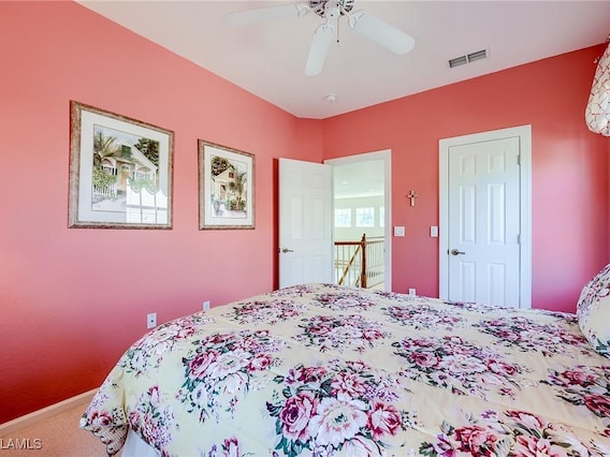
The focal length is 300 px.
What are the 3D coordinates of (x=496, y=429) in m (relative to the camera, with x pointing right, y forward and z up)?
(0.41, 0.62, -0.43)

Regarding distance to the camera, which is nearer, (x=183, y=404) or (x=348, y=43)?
(x=183, y=404)

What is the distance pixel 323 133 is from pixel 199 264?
2389mm

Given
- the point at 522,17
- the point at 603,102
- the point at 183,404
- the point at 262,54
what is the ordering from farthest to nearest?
the point at 262,54 → the point at 522,17 → the point at 603,102 → the point at 183,404

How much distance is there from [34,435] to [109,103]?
2.11m

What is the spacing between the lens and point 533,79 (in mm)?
2594

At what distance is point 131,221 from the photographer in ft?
7.43

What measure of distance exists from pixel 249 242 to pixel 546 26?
10.1 feet

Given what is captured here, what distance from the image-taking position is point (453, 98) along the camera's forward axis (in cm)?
300

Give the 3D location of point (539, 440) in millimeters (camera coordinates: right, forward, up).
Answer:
(472, 587, -426)

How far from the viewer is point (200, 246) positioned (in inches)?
109

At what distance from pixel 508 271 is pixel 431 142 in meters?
1.49

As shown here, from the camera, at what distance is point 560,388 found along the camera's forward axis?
2.51 feet

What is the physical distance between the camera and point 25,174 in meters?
1.78

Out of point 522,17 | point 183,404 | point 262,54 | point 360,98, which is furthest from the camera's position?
point 360,98

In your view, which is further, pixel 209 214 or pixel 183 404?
pixel 209 214

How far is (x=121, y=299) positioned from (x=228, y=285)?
0.98 meters

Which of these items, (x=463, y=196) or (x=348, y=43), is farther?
(x=463, y=196)

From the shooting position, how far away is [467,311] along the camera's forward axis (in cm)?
150

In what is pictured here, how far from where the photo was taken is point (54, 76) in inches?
74.7

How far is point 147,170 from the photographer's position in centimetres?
235

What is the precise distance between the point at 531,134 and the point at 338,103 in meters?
1.96

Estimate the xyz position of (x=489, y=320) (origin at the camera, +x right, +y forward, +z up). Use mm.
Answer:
(844, 1343, -420)
